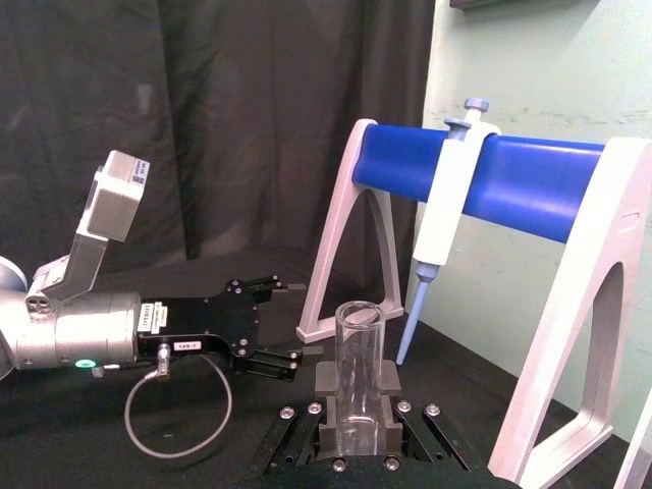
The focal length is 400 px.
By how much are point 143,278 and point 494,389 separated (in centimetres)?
57.6

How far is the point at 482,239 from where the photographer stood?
32.44 inches

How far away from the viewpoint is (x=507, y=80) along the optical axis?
2.337 feet

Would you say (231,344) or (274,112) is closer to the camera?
(231,344)

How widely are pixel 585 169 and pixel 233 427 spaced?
0.363 meters

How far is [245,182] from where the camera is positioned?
2.560ft

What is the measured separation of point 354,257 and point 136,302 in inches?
26.77

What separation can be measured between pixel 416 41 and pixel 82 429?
0.811 m

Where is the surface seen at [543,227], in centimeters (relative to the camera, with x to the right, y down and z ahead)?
(15.9, -1.3, 29.0)

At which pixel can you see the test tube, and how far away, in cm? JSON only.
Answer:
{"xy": [357, 357], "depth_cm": 13.8}

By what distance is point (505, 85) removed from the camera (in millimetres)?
717

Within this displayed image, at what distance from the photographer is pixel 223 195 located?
0.768m

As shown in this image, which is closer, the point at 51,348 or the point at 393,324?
the point at 51,348

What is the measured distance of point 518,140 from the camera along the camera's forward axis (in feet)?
1.027

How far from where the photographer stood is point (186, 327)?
1.076 feet

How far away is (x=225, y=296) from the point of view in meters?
0.366

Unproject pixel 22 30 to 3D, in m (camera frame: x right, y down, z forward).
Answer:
(-0.406, -0.289, 0.535)

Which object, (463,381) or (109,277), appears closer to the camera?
(463,381)
